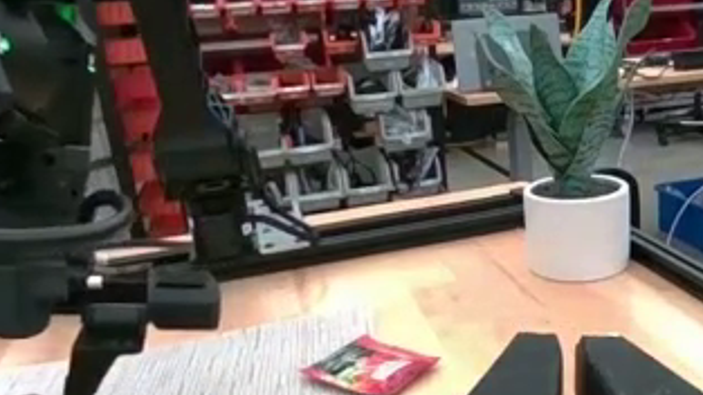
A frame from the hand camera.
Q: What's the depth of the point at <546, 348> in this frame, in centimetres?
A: 9
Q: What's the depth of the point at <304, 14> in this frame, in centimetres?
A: 238
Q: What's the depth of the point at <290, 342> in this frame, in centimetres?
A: 58
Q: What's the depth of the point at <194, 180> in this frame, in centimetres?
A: 71
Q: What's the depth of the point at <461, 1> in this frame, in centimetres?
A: 357
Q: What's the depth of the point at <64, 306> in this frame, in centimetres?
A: 37
